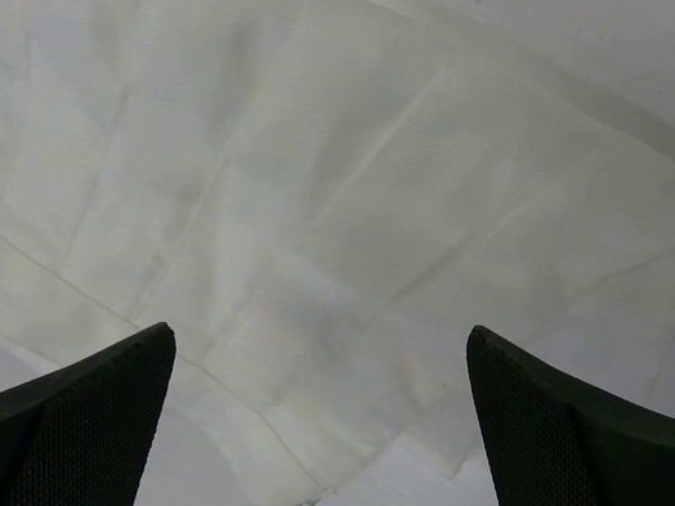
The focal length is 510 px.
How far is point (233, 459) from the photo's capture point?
256mm

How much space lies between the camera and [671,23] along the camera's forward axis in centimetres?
15.9

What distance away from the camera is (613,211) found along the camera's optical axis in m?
0.180

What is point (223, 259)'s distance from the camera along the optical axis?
0.717 feet

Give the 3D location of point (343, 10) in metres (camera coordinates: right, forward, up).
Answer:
(0.002, 0.178, 0.084)

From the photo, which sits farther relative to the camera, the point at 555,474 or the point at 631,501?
the point at 555,474

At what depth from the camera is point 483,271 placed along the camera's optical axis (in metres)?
0.197

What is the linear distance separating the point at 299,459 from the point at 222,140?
0.512ft

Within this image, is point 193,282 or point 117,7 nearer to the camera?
point 117,7

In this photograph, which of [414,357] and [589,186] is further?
[414,357]

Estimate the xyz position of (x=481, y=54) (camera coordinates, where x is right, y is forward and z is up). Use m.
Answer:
(0.049, 0.173, 0.067)

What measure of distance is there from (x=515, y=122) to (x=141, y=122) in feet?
0.475

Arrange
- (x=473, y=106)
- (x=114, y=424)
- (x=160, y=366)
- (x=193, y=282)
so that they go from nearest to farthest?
(x=114, y=424) → (x=160, y=366) → (x=473, y=106) → (x=193, y=282)

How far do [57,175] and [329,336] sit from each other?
139 mm

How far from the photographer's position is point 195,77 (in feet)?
0.642

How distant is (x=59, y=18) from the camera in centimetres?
19.9

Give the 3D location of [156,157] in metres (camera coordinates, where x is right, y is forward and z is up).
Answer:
(-0.075, 0.209, 0.039)

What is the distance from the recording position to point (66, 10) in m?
0.198

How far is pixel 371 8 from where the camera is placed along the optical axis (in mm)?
175

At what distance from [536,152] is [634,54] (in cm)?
4.1

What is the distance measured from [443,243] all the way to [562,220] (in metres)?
0.044

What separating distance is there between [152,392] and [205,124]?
4.39 inches

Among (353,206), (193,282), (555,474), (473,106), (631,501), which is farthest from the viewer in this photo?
(193,282)
